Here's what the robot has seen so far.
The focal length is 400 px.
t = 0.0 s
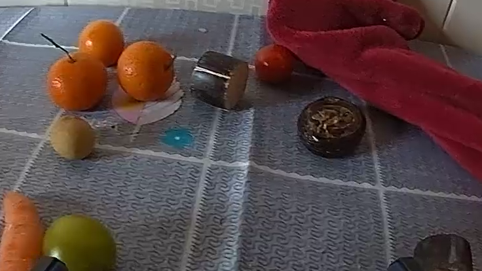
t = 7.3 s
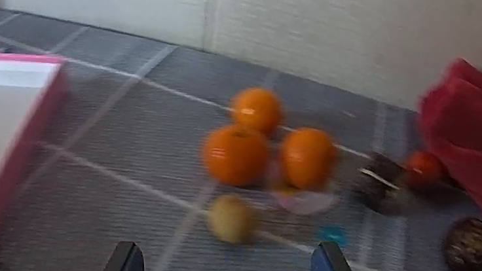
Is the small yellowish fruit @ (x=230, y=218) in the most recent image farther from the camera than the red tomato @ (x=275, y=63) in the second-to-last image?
no
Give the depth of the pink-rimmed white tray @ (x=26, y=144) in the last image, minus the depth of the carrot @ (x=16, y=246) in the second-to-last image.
82 mm
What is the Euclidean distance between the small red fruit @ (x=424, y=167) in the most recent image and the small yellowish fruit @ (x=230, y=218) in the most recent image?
153 mm
